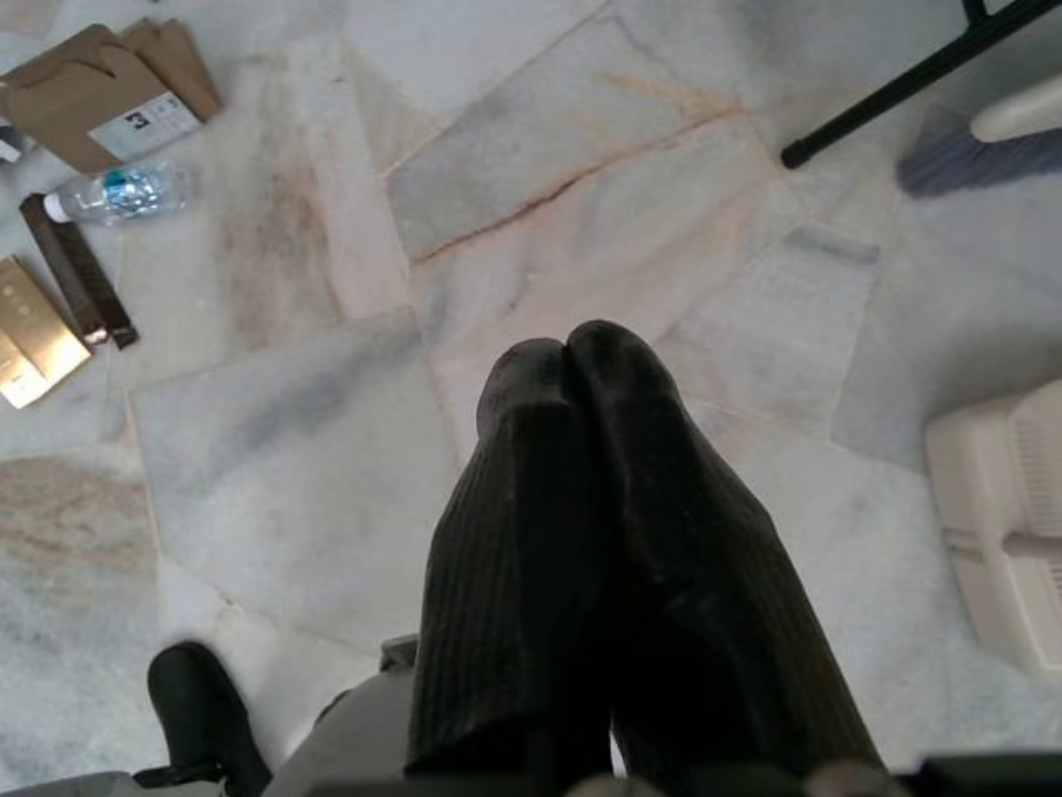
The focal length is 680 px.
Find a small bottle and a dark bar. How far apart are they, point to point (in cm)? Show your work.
Small bottle: at (141, 190), depth ≈ 69.3 cm
Dark bar: at (102, 319), depth ≈ 67.6 cm
Difference across the image ≈ 13.9 cm
Depth difference = 69.3 − 67.6 = 1.7 cm
Straight-line distance = √(difference across the image² + depth difference²) = √(13.9² + 1.7²) = 14.0 cm
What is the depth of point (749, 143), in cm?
69.3
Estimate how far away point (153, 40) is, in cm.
64.9
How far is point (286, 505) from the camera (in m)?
0.663
